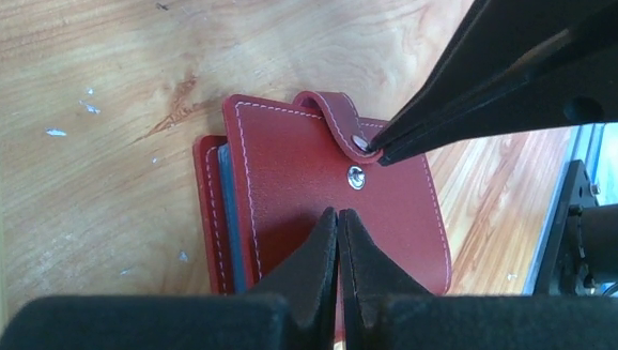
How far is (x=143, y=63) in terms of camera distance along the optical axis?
135mm

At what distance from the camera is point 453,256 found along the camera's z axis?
23.9 cm

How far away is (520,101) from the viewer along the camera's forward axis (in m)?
0.11

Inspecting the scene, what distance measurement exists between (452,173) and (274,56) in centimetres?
13.2

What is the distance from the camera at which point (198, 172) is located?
140 millimetres

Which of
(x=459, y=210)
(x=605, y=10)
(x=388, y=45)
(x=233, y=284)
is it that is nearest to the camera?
(x=605, y=10)

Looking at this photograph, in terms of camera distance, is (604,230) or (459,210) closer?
(459,210)

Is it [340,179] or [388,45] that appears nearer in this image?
[340,179]

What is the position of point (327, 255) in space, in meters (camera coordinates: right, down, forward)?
(0.004, 0.018, 0.103)

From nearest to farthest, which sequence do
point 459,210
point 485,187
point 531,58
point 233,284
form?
point 531,58
point 233,284
point 459,210
point 485,187

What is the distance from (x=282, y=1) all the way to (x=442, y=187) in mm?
127

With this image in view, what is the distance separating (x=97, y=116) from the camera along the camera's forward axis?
123mm

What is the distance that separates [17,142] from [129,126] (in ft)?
0.09

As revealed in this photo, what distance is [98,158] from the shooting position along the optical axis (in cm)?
12.2

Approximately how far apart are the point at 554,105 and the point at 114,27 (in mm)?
118

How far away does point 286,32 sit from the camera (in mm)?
179

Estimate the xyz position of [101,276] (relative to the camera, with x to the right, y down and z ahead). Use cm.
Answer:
(-5.1, 2.5, 11.7)

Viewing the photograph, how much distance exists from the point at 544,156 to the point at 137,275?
354mm

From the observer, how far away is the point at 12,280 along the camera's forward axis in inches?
4.11

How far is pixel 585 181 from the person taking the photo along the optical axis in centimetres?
42.9

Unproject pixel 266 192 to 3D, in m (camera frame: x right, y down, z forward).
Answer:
(-0.012, 0.005, 0.138)

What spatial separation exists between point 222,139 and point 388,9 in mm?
137

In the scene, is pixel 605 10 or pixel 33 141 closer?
pixel 605 10
